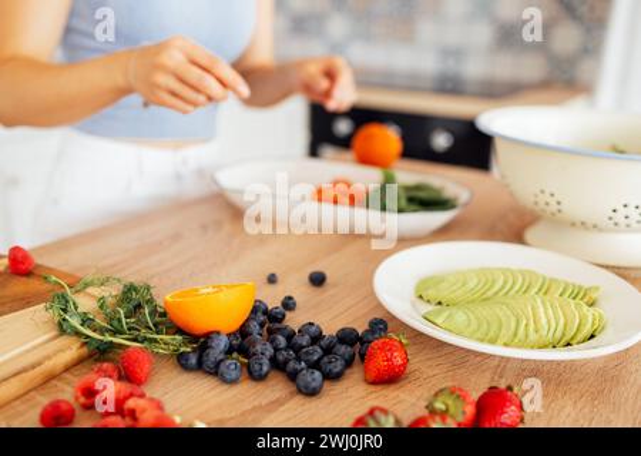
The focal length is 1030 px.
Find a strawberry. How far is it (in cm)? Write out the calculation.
Pixel: (455, 405)
Edges: (433, 396), (475, 415)
Span in the image = sqrt((475 - 433)^2 + (415 - 396)^2) = 46 px
Physical span ≈ 3.2 cm
Distance from the camera = focal length * physical span / span in the image = 1030 * 3.2 / 46 = 71.7 cm
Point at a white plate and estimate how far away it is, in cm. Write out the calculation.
Pixel: (328, 175)
Edges: (217, 173), (465, 204)
Span in the image = sqrt((465 - 217)^2 + (204 - 173)^2) = 250 px
Physical span ≈ 31.3 cm
Distance from the camera = focal length * physical span / span in the image = 1030 * 31.3 / 250 = 129.0 cm
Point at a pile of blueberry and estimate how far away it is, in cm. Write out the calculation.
Pixel: (282, 349)
Edges: (178, 355), (386, 332)
Span in the image = sqrt((386 - 178)^2 + (355 - 332)^2) = 209 px
Physical span ≈ 16.6 cm
Distance from the camera = focal length * physical span / span in the image = 1030 * 16.6 / 209 = 81.8 cm
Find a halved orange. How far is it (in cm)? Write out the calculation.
Pixel: (211, 308)
Edges: (167, 312), (252, 302)
Span in the image = sqrt((252 - 167)^2 + (312 - 302)^2) = 86 px
Physical span ≈ 6.9 cm
Distance from the camera = focal length * physical span / span in the image = 1030 * 6.9 / 86 = 82.6 cm
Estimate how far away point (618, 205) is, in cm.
101.4
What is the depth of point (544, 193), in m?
1.044
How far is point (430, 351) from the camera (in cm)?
86.4
